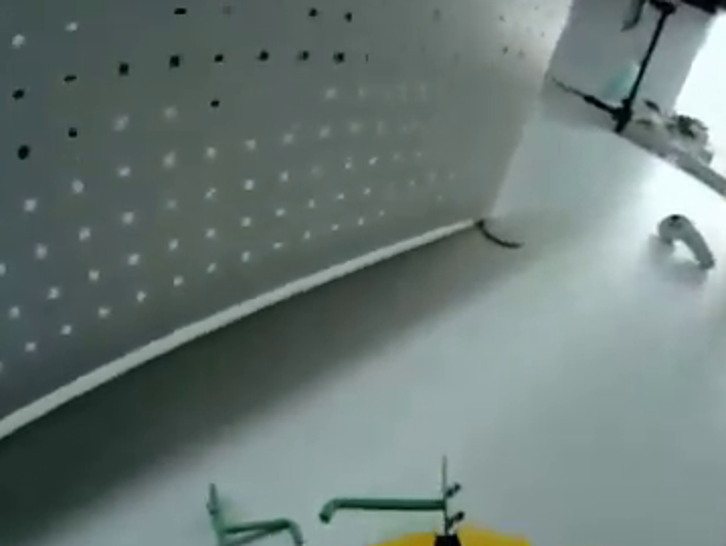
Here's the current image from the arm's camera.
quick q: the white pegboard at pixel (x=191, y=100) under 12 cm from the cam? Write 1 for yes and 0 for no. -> 0
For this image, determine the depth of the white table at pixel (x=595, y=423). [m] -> roughly 0.269 m
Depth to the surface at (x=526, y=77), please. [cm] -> roughly 38.3 cm
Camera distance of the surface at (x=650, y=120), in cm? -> roughly 273.1 cm
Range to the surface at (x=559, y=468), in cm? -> roughly 23.4 cm
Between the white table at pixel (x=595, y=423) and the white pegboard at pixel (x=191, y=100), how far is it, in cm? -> roughly 33.5 cm
